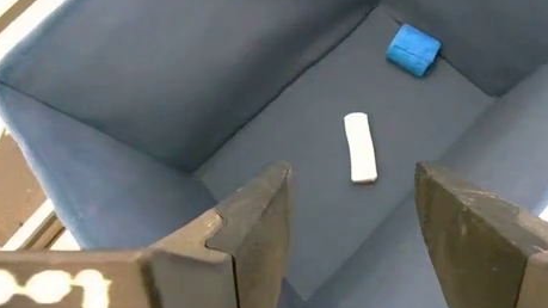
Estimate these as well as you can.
Question: Judging by the image, how wide do you think the blue block at <413, 48> is?
Answer: 5 cm

Question: Can you tell how far the white tube at <359, 146> is from the camera?
Answer: 45 cm

